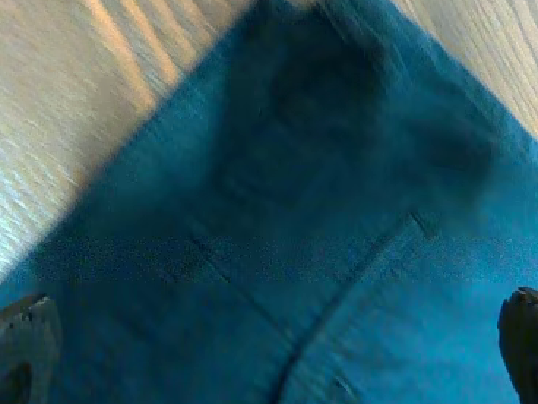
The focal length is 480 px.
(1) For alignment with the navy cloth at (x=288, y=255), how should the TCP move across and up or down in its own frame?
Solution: right by 0.4 centimetres and down by 5.3 centimetres
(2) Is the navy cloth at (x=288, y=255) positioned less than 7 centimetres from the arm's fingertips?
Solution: no
